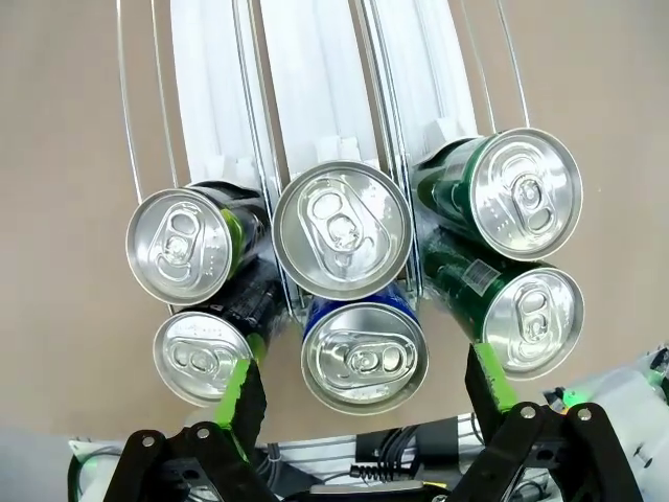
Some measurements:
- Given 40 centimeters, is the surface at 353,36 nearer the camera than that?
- yes
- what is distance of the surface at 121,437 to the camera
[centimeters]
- Close to 32.9 centimeters.
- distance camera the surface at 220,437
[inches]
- I'd say 3.8 inches.
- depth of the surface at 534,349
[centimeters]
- 14.2 centimeters, roughly.
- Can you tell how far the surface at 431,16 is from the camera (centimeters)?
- I'd estimate 23.7 centimeters.
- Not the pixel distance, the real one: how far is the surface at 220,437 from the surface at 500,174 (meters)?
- That's roughly 0.129 meters.
